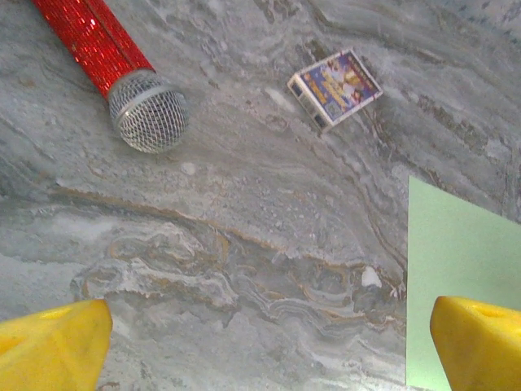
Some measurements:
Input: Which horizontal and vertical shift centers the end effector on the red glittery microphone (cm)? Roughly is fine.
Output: 9 centimeters to the left and 6 centimeters up.
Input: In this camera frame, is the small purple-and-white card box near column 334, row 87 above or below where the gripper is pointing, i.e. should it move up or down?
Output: Nudge it up.
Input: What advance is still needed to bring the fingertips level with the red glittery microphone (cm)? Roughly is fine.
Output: Close to 14 centimeters.
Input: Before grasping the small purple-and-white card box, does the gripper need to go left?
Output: no
